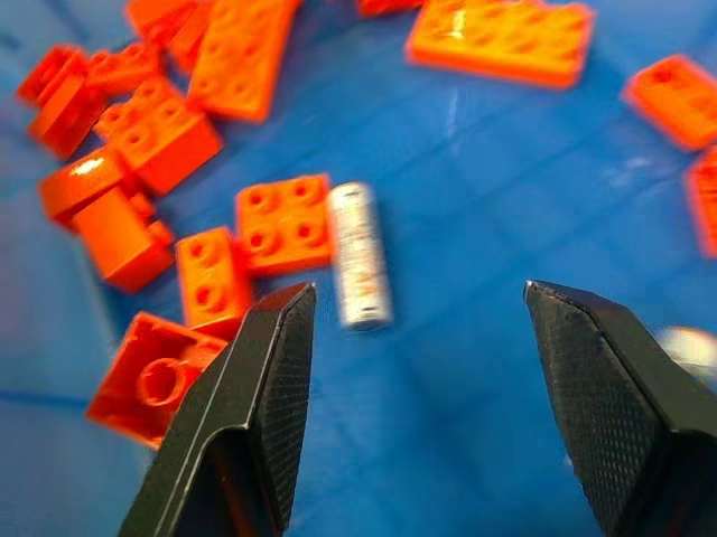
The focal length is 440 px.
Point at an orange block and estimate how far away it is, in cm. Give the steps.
Location: (282, 222)
Opposite edges: (238, 228), (327, 222)
Span in pixels = √((327 − 238)² + (228 − 222)²) = 89 px
Physical span ≈ 3.2 cm
Distance = focal length × physical span ÷ span in pixels = 440 × 3.2 ÷ 89 = 15.8 cm
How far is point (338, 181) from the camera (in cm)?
16.5
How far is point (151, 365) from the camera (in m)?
0.121
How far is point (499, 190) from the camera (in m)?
0.154
